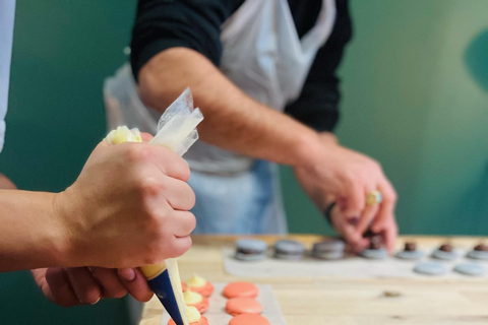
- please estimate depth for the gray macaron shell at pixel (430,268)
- 89.7 cm.
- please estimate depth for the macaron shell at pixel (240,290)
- 77.8 cm.
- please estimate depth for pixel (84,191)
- 59.5 cm.
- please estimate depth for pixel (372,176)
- 95.4 cm.
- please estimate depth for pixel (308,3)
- 109.8 cm.
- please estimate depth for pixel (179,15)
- 91.6 cm.
